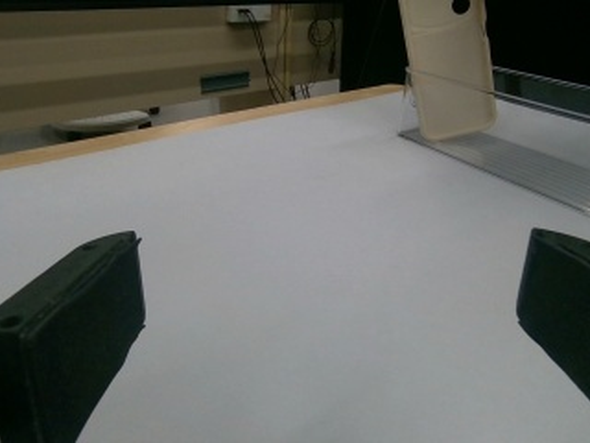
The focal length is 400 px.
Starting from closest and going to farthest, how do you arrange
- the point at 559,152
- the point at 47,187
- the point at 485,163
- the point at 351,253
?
the point at 351,253, the point at 47,187, the point at 485,163, the point at 559,152

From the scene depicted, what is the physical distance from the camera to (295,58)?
5.453 ft

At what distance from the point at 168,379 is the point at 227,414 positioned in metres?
0.03

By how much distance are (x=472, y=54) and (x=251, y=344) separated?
40.3 centimetres

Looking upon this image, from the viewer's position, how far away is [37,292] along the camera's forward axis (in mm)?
64

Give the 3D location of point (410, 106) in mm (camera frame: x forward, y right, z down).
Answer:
(443, 127, -128)

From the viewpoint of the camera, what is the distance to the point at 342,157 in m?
0.40

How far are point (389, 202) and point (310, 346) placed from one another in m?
0.17

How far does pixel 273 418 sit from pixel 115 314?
11.0 cm

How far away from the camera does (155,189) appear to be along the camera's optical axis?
32.7cm

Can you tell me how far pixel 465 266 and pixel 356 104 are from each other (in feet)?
1.16

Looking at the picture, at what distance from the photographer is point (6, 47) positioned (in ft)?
3.62

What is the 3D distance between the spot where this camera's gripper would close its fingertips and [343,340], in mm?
105

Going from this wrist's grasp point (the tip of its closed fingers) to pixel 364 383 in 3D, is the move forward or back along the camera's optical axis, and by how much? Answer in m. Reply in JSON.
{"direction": "forward", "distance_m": 0.069}

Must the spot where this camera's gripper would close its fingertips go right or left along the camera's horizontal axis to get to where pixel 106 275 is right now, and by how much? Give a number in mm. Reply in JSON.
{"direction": "left", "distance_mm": 44}

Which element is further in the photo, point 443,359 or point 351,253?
point 351,253

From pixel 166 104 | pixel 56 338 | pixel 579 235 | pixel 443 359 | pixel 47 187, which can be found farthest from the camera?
pixel 166 104

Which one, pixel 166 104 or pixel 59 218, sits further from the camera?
pixel 166 104

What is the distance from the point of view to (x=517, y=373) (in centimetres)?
19.0

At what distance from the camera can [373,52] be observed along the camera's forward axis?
4.591ft

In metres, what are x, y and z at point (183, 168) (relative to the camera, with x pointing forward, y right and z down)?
(0.360, -0.101, -0.048)

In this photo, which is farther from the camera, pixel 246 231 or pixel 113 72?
pixel 113 72

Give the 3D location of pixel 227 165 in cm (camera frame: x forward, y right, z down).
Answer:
(37.2, -6.3, -5.3)

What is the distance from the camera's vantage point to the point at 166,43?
4.425 feet

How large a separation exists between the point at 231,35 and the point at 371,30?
0.51 m

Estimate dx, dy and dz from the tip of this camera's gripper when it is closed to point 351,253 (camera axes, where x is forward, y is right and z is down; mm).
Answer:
(151, 29, 15)

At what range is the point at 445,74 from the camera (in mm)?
439
